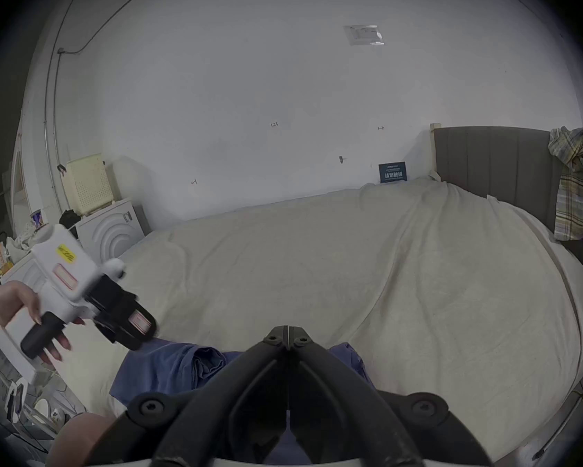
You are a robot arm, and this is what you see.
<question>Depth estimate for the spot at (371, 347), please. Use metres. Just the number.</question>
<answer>0.233</answer>
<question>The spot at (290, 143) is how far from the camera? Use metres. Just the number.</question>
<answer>1.080</answer>
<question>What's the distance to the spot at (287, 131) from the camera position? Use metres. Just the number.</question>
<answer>1.054</answer>
